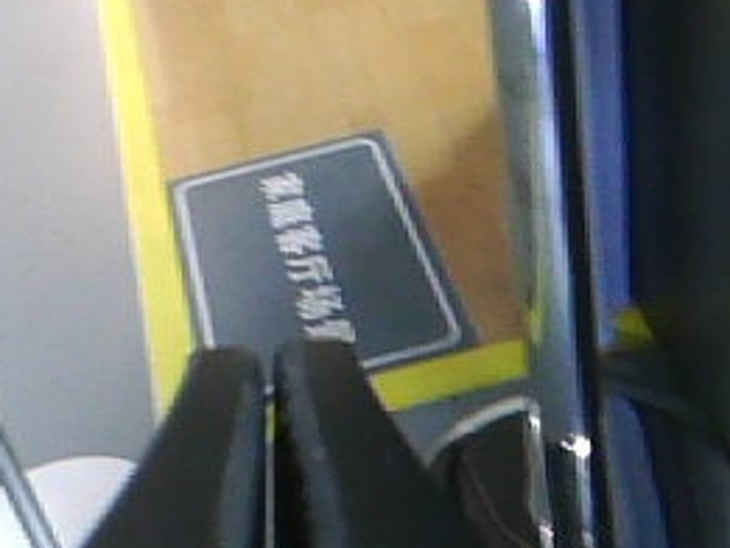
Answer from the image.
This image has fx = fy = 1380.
<question>How much further from the lens than the point at 546,448 is the point at 211,216?</question>
<answer>0.55 metres</answer>
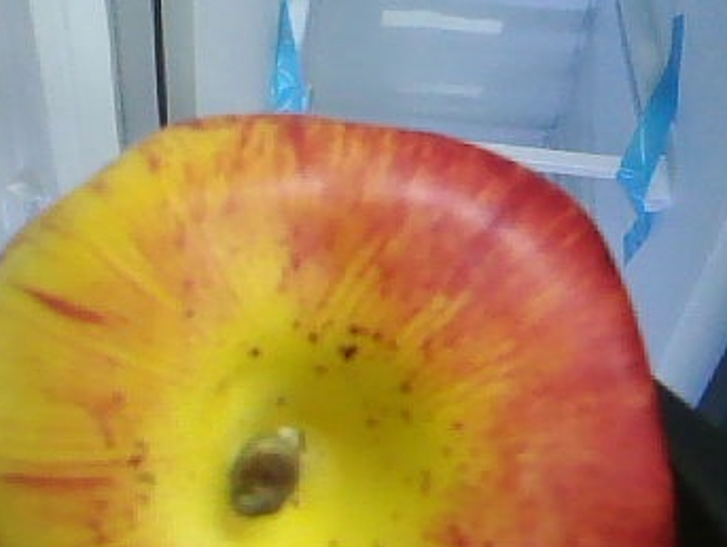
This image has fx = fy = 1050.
<question>How much further from the lens than the point at 191,503 is the point at 696,62?</question>
<answer>0.62 metres</answer>
